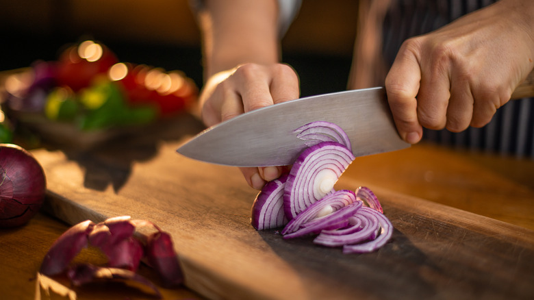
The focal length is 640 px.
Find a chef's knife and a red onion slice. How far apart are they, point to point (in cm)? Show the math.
Chef's knife: at (289, 116), depth ~ 54.6 cm
Red onion slice: at (326, 221), depth ~ 50.7 cm
Difference in the image plane ~ 9.0 cm
Depth difference = 54.6 - 50.7 = 3.9 cm
Total distance = sqrt(difference in the image plane**2 + depth difference**2) = sqrt(9.0**2 + 3.9**2) = 9.8 cm
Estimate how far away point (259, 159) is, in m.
0.55
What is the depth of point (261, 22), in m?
0.77
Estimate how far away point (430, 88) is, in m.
0.55
